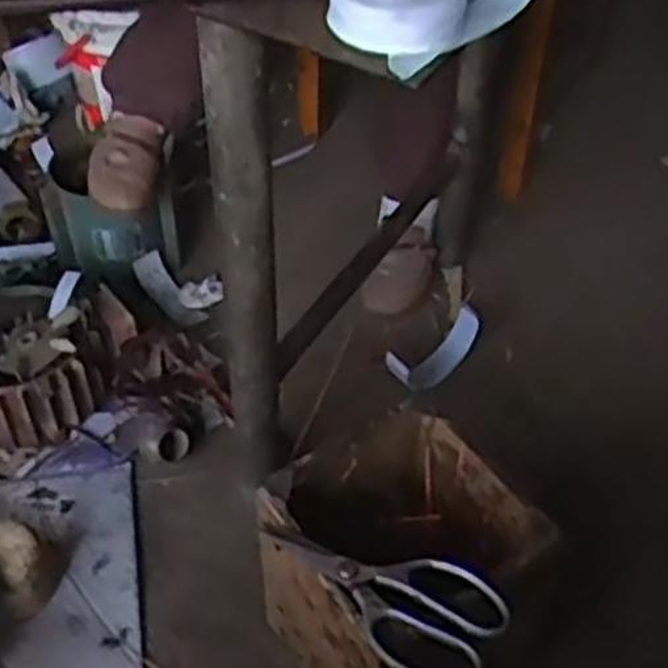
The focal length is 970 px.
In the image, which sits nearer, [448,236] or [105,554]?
[105,554]

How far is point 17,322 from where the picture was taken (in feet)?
3.86

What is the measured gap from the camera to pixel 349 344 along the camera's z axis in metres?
1.28

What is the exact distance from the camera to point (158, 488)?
1.11 m

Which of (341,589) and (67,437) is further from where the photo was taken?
(67,437)

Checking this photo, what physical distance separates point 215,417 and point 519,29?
59.0 centimetres

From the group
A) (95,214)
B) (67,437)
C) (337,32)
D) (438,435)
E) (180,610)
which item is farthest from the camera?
(95,214)

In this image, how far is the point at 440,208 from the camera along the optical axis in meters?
1.31

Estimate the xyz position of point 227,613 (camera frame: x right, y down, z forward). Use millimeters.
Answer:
(-107, 282, 976)

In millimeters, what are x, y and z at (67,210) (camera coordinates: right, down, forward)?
(-353, -163, 1280)

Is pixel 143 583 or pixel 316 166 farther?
pixel 316 166

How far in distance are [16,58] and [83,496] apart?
90.5 cm

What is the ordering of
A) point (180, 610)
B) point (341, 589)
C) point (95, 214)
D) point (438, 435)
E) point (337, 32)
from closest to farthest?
point (337, 32) → point (341, 589) → point (438, 435) → point (180, 610) → point (95, 214)

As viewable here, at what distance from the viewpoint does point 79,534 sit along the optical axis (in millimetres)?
1060

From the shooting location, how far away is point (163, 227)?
132.0 cm

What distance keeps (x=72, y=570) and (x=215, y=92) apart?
58.4cm

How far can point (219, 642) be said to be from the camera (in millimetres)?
956

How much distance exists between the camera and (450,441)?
2.912ft

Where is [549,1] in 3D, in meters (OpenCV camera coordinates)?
(0.256, -0.395, 1.168)

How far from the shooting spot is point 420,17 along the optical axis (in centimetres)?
52.4

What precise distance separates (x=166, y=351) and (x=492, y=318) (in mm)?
419

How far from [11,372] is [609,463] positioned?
2.321 feet

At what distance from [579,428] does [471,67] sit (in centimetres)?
44.8
